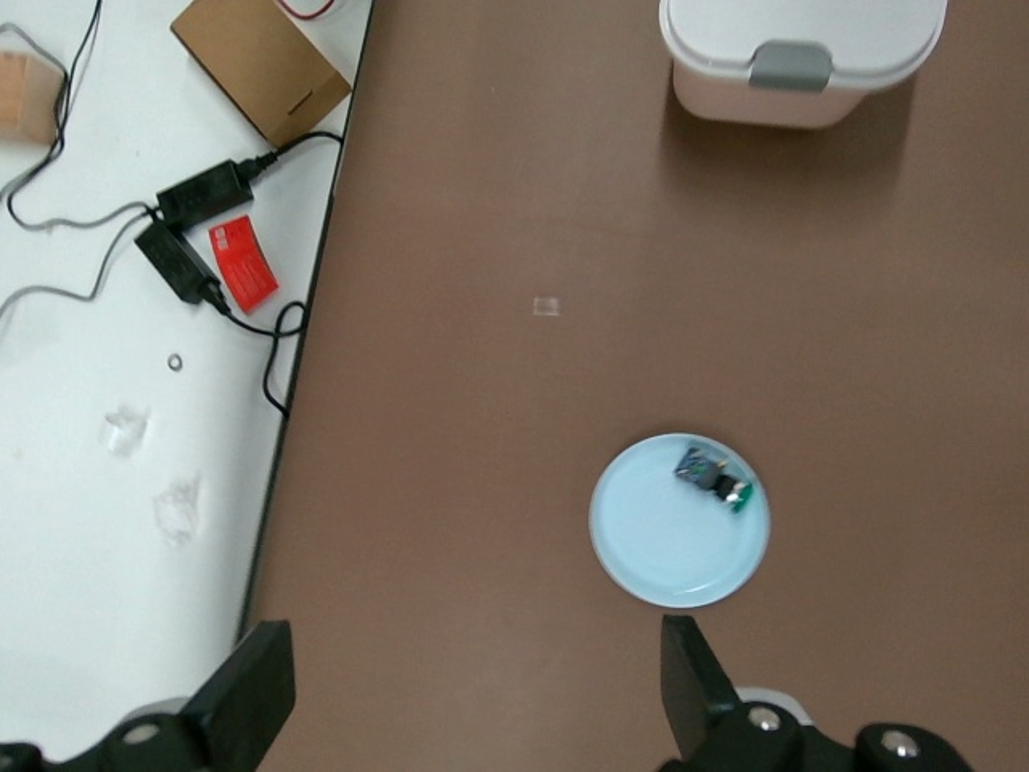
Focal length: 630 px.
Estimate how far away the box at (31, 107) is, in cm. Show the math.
Actual size ≈ 10.2 cm
Opposite edges: (31, 55), (31, 140)
Size in the image = 140 - 55 = 85 px
Distance = focal length × actual size / size in the image = 630 × 10.2 / 85 = 75.6 cm
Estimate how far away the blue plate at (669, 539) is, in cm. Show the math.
Actual size ≈ 18.7 cm
Opposite edges: (590, 521), (769, 521)
Size in the image = 769 - 590 = 179 px
Distance = focal length × actual size / size in the image = 630 × 18.7 / 179 = 65.8 cm
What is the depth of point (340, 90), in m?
0.740
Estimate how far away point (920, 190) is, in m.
0.656
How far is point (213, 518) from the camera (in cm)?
74.7
